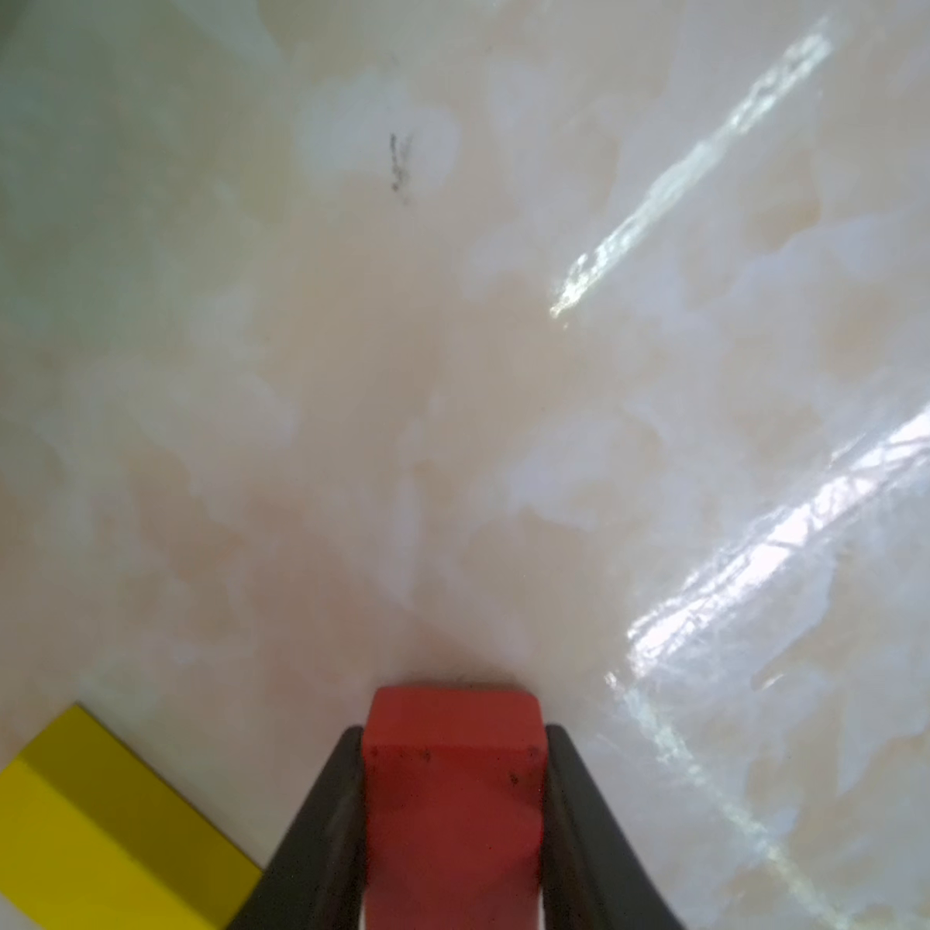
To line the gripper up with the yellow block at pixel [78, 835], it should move 7.2 centimeters to the left and 1.7 centimeters down.
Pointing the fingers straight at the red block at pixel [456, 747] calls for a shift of 0.0 centimeters to the right and 1.2 centimeters up.
